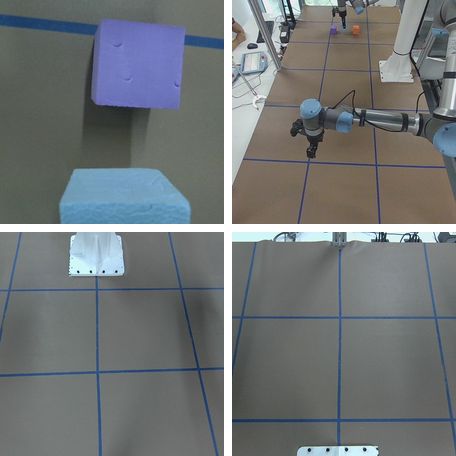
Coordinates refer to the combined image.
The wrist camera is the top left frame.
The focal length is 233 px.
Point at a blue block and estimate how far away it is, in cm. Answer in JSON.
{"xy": [124, 197], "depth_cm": 11.8}
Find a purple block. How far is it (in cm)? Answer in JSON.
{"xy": [138, 64], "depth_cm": 16.4}
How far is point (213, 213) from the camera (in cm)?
24.6
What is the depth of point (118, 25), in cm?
16.1
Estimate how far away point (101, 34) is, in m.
0.16
